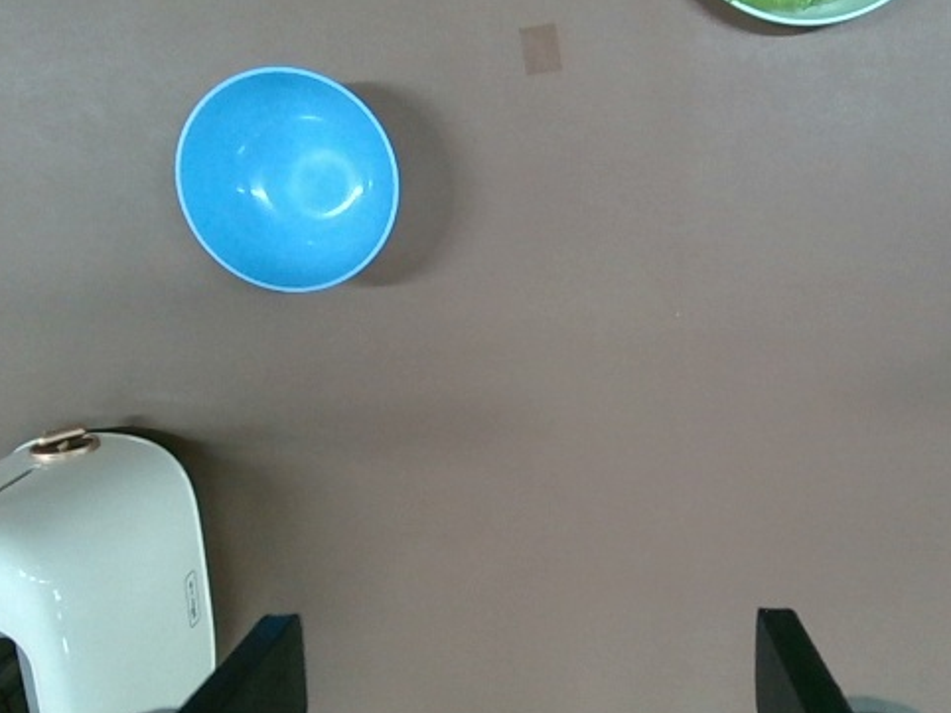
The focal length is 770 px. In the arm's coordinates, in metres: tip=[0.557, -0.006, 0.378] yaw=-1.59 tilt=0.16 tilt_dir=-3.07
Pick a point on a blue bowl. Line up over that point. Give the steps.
Blue bowl: at (289, 184)
Going straight down, the gripper lands at: (558, 290)
Error right in the image ≈ -0.176 m
Error up in the image ≈ 0.079 m
Image right, in the arm's axes = (cos(yaw), sin(yaw)) = (cos(-1.59), sin(-1.59)) = (-0.019, -1.000)
Image up, in the arm's axes = (-sin(yaw), cos(yaw)) = (1.000, -0.019)
Move = error right · image right + error up · image up = -0.176 · (-0.019, -1.000) + 0.079 · (1.000, -0.019) = (0.082, 0.174) m
Target = tip + move = (0.557, -0.006) + (0.082, 0.174) = (0.639, 0.168) m
Distance to move = √(0.082² + 0.174²) = 0.192 m
Lined up to begin with (within 0.02 m)? 0.192 ≥ 0.02, so no
